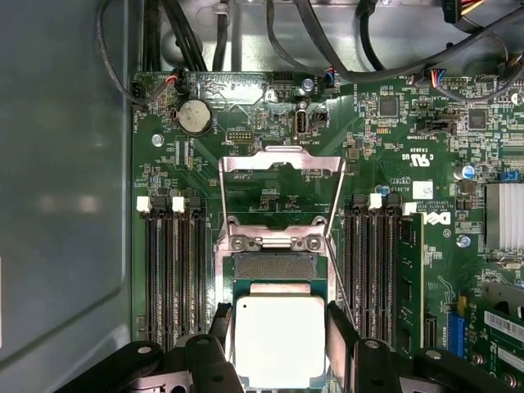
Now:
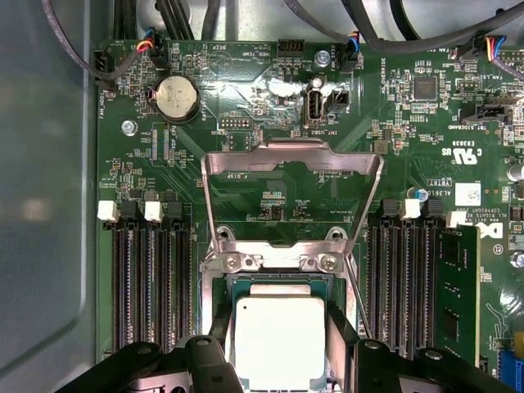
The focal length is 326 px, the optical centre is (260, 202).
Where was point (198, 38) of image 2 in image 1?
[210, 67]
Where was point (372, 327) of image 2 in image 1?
[348, 294]
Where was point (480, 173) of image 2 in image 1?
[432, 173]
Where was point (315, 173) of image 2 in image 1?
[303, 175]
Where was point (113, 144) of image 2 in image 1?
[145, 153]
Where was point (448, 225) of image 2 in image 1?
[403, 213]
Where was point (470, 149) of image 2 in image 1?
[424, 154]
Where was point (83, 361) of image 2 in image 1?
[123, 322]
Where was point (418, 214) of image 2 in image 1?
[380, 205]
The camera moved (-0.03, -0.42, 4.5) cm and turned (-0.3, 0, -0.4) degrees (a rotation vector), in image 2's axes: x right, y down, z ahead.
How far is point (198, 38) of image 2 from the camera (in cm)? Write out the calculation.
Same point in image 1: (210, 67)
Lens distortion: small
With the camera's turn undone = (210, 67) rotated by (0.3, 0, 0.4) degrees = (211, 65)
Disparity in y = 65 − 38 = 27 px
Pixels from centre = 65 − 202 = -137 px
Depth = (focal length × move down − pixels from centre × move ahead) ÷ disparity = (326 × (-0.42) − (-137) × 4.5) ÷ 27 = (-136.92 − (-616.5)) ÷ 27 = 479.58 ÷ 27 = 17.8 cm
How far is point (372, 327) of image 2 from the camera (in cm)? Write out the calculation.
Same point in image 1: (348, 294)
Lens distortion: small
With the camera's turn undone = (348, 294) rotated by (0.3, 0, 0.4) degrees = (347, 293)
Disparity in y = 293 − 327 = -34 px
Pixels from centre = 293 − 202 = 91 px
Depth = (focal length × move down − pixels from centre × move ahead) ÷ disparity = (326 × (-0.42) − 91 × 4.5) ÷ (-34) = (-136.92 − 409.5) ÷ (-34) = -546.42 ÷ (-34) = 16.1 cm
